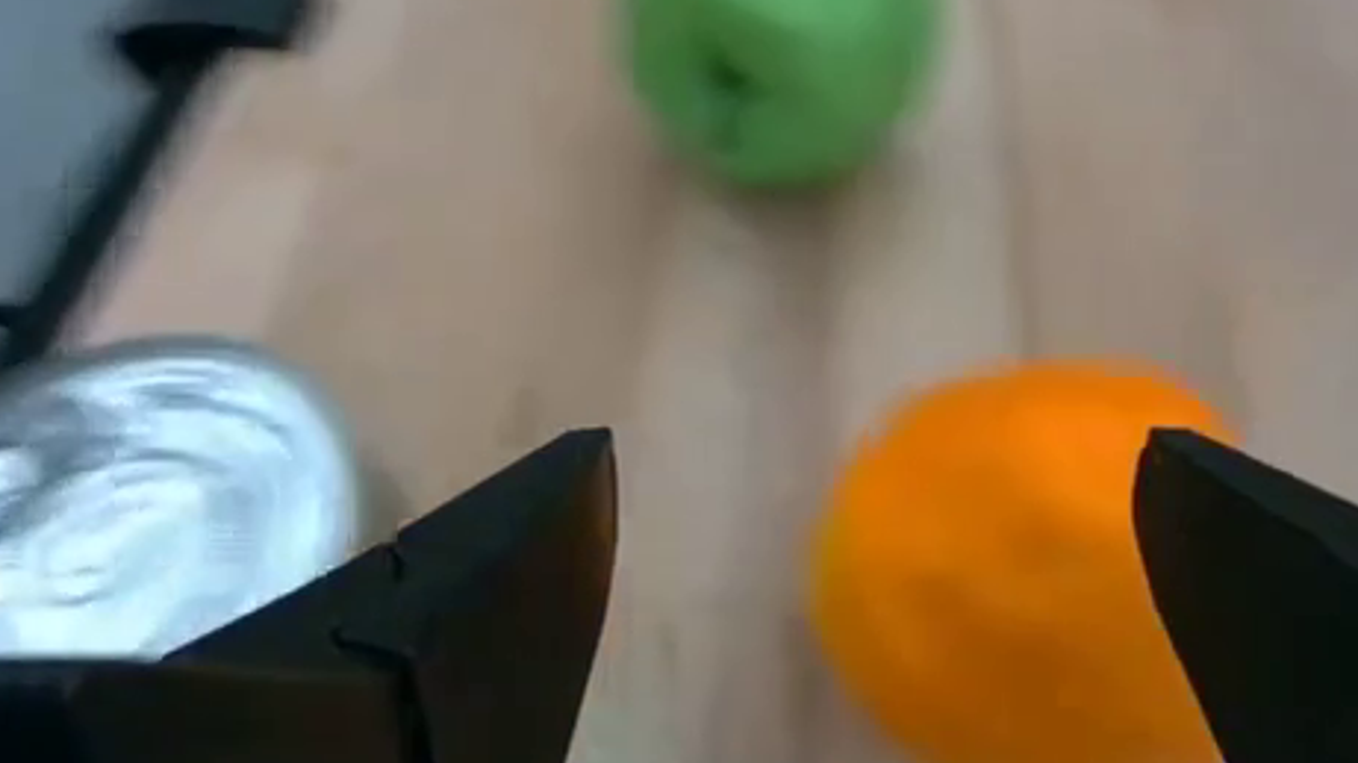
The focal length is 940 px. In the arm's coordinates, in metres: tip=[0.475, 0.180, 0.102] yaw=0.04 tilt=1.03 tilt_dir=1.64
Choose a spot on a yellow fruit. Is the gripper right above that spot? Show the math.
Yellow fruit: at (988, 623)
Spot straight below the gripper: (866, 561)
Gap right in the picture ≈ 0.016 m
Gap up in the picture ≈ -0.010 m
Picture right, in the arm's axes = (cos(yaw), sin(yaw)) = (cos(0.04), sin(0.04)) = (0.999, 0.040)
Picture up, in the arm's axes = (-sin(yaw), cos(yaw)) = (-0.040, 0.999)
Move = gap right × picture right + gap up × picture up = 0.016 × (0.999, 0.040) + (-0.010) × (-0.040, 0.999) = (0.016, -0.009) m
Goal = tip + move = (0.475, 0.180) + (0.016, -0.009) = (0.491, 0.171) m
Distance to move = √(0.016² + (-0.009)²) = 0.018 m
Lined up (within 0.02 m)? 0.018 < 0.02, so yes
